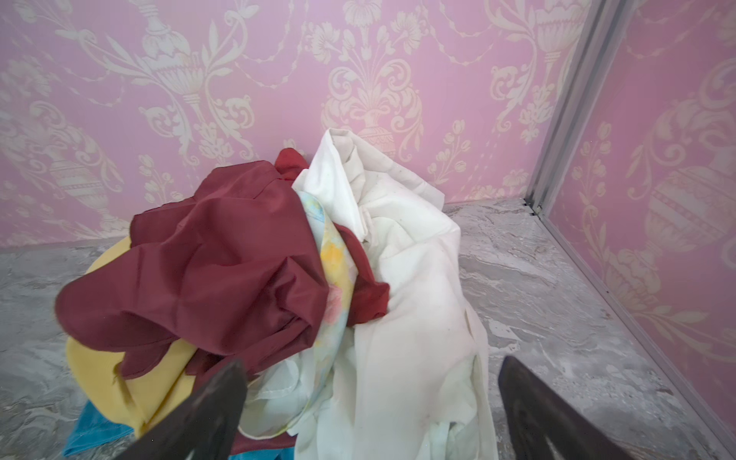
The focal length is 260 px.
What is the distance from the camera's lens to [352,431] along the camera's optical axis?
0.615ft

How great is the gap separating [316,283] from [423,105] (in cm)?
33.6

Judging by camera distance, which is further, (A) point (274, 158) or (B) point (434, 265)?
(A) point (274, 158)

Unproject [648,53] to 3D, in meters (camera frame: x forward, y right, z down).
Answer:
(0.315, 0.342, -0.196)

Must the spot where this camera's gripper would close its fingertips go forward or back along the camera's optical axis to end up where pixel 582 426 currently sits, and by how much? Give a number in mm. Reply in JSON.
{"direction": "back", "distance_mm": 32}

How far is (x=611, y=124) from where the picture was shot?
373 millimetres

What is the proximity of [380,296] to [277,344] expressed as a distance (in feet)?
0.330

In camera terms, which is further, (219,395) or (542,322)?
(542,322)

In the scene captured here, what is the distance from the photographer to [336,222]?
10.68 inches

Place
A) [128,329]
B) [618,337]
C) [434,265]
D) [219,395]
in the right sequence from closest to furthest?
[219,395]
[128,329]
[434,265]
[618,337]

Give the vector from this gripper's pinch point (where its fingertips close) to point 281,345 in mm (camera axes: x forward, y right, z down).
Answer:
(107, -68, 38)

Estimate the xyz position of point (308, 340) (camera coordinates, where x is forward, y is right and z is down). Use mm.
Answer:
(209, -49, 88)

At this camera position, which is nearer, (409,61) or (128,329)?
(128,329)

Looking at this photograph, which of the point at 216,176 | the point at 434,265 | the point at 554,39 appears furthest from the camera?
the point at 216,176

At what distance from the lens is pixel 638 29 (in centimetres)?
32.3

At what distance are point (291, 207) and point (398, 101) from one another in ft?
0.861

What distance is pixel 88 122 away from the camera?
0.419 meters

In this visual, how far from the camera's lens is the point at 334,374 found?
0.211 metres

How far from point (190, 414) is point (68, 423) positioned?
0.398 m

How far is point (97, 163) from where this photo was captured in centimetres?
46.2

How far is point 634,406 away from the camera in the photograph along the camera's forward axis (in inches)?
9.94

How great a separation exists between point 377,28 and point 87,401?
55.8 cm

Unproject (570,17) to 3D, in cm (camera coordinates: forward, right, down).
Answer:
(35.8, 28.0, -27.0)

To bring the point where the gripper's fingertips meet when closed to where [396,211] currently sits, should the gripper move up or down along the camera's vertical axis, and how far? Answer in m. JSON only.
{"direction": "up", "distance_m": 0.065}

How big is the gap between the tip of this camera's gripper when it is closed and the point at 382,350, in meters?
0.110

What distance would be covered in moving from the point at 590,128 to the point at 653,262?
0.666 ft

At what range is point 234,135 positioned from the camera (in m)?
0.440
